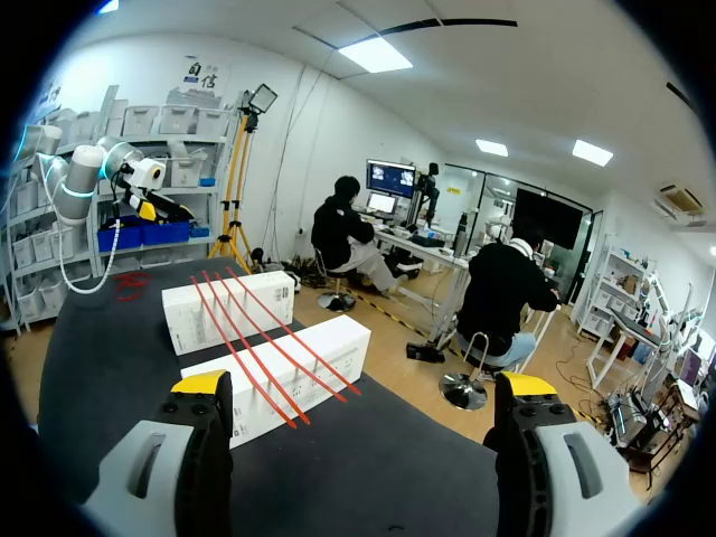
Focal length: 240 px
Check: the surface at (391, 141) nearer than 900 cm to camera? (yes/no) Yes
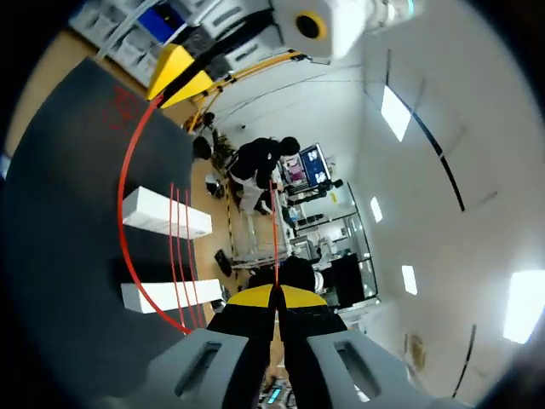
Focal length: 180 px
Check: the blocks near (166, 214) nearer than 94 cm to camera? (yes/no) Yes
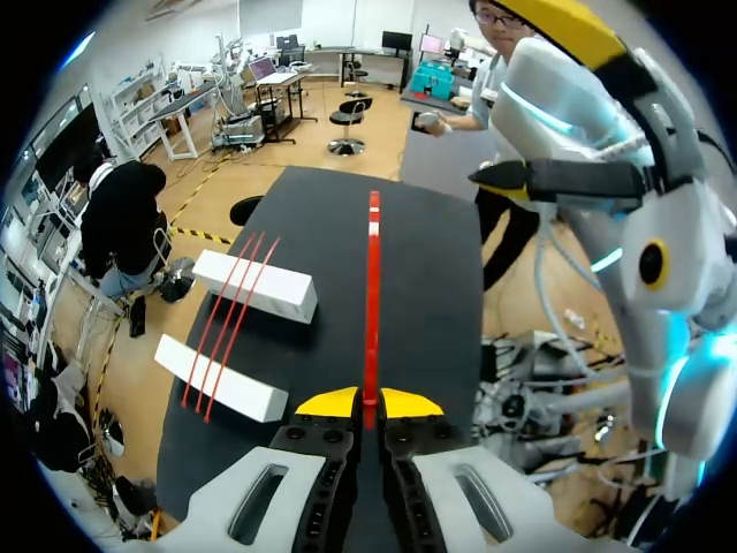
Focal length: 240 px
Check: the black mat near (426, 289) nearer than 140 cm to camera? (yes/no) Yes
